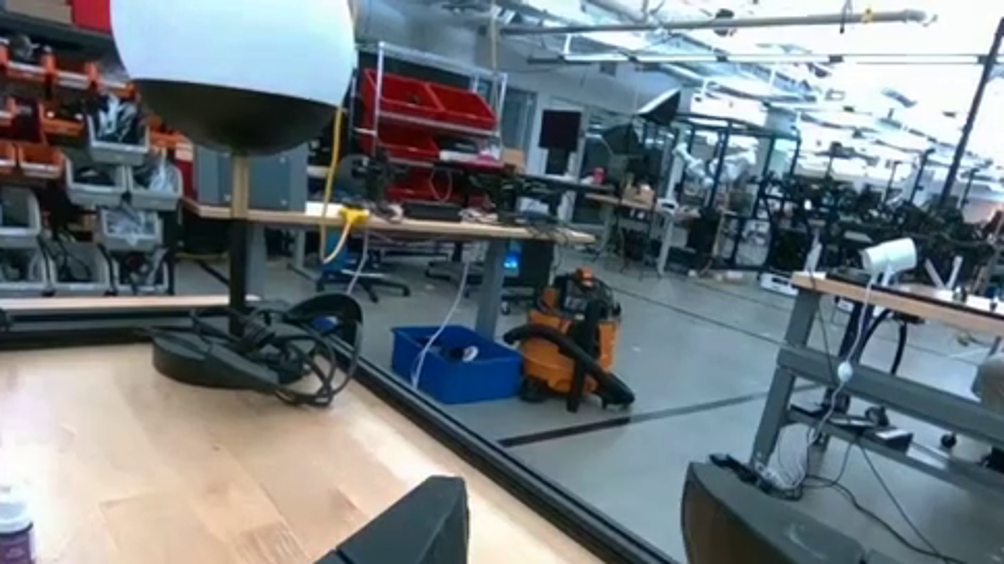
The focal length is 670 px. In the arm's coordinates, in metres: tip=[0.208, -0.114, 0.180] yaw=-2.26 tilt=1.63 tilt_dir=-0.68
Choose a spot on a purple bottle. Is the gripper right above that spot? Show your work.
Purple bottle: at (13, 527)
Spot straight below the gripper: below the image
Offset right in the image ≈ -0.240 m
Offset up in the image ≈ 0.196 m
Image right, in the arm's axes = (cos(yaw), sin(yaw)) = (cos(-2.26), sin(-2.26)) = (-0.636, -0.772)
Image up, in the arm's axes = (-sin(yaw), cos(yaw)) = (0.772, -0.636)
Move = offset right * image right + offset up * image up = -0.240 * (-0.636, -0.772) + 0.196 * (0.772, -0.636) = (0.304, 0.061) m
Goal = tip + move = (0.208, -0.114) + (0.304, 0.061) = (0.512, -0.053) m
Length of the move = sqrt(0.304^2 + 0.061^2) = 0.310 m
Lined up (within 0.02 m)? 0.310 >= 0.02, so no
